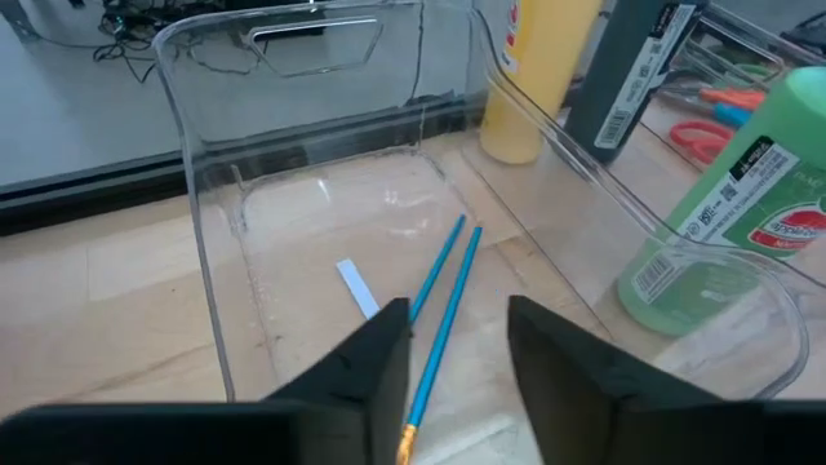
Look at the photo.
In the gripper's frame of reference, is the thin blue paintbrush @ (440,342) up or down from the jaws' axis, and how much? Down: 7.5 cm
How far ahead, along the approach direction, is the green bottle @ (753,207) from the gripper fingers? Around 6.6 cm
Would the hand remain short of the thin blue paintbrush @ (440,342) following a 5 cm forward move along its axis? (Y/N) Y
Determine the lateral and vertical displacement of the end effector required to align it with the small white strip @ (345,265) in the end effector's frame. Left: 5.4 cm, then down: 4.8 cm
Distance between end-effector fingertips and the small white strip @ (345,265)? Around 15.4 cm
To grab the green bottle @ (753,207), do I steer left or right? Right
